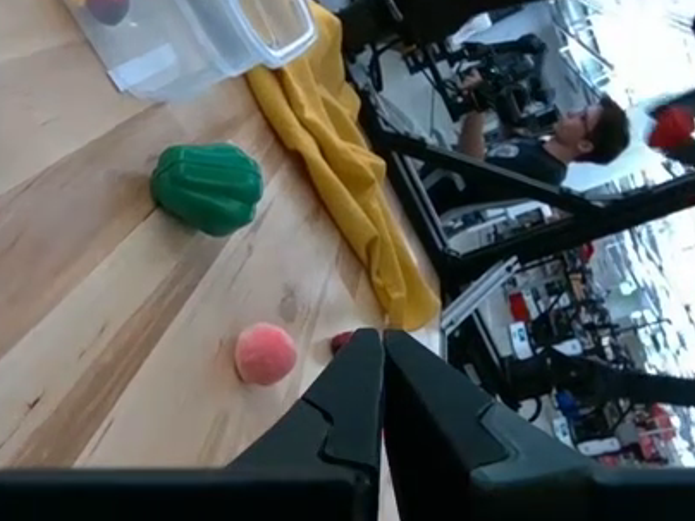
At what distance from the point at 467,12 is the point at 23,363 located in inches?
22.57

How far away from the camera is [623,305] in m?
3.53

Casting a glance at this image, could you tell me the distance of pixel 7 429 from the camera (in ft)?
0.58

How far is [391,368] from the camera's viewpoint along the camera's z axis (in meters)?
0.09

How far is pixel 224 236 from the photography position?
338 millimetres

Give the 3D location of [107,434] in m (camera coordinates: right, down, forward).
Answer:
(-0.093, 0.067, 0.214)

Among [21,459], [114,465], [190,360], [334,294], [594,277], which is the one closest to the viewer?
[21,459]

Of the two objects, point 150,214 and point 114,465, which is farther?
point 150,214

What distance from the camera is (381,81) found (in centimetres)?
73.0

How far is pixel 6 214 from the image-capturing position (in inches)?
8.00

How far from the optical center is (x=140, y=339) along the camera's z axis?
0.25 m

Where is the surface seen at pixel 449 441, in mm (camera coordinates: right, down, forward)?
(12, 21, 64)

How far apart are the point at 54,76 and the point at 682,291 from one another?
3816 mm

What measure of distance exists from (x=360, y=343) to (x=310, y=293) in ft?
1.08

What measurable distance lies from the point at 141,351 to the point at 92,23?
0.16 m

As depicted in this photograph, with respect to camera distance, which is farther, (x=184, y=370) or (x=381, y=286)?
(x=381, y=286)

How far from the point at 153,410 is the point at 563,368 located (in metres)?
0.78

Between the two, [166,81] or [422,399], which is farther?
[166,81]

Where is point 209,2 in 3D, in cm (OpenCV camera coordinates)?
(-6.2, -11.6, 24.8)

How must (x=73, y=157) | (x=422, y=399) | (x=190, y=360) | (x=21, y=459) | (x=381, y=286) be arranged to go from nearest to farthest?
(x=422, y=399), (x=21, y=459), (x=73, y=157), (x=190, y=360), (x=381, y=286)

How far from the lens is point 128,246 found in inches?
10.12

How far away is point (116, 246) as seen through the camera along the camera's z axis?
9.84 inches

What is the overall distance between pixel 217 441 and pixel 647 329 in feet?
12.26
